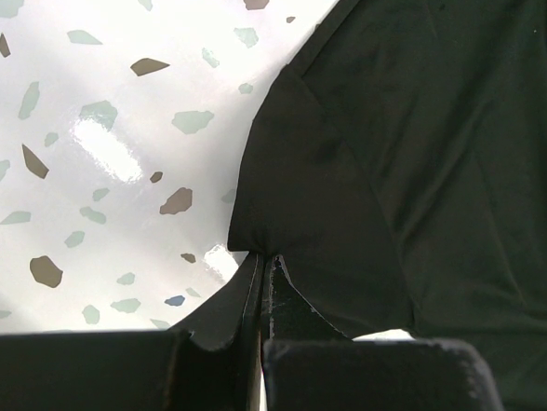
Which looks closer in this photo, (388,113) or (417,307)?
(388,113)

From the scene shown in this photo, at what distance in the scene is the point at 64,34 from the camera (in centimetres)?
17.7

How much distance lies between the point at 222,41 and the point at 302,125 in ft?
0.200

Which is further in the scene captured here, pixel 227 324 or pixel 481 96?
pixel 481 96

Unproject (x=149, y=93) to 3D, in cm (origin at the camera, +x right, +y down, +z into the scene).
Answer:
(-6.4, -5.8, 18.9)

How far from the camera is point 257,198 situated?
0.206m

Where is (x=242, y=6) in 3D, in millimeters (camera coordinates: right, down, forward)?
(-16, -104, 187)

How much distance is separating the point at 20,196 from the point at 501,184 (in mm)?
287

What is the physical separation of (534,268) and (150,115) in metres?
0.275

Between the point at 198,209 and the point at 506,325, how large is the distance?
0.232 metres

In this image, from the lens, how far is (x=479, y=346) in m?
0.255

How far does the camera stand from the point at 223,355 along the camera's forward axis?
0.156 ft

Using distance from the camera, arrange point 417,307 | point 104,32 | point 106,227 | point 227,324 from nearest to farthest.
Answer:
point 227,324, point 104,32, point 106,227, point 417,307

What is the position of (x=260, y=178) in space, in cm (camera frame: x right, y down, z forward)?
(-0.7, -1.5, 20.5)

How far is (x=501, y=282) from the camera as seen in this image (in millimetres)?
247

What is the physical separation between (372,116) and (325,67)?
0.040 m

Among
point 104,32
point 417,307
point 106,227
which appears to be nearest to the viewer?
point 104,32

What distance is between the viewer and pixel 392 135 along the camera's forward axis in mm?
214

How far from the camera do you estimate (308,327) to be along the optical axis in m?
0.078

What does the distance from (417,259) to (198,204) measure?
0.469ft

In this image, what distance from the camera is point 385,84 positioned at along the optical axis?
0.208m

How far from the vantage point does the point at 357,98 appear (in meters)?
0.208

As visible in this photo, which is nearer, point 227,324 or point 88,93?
point 227,324
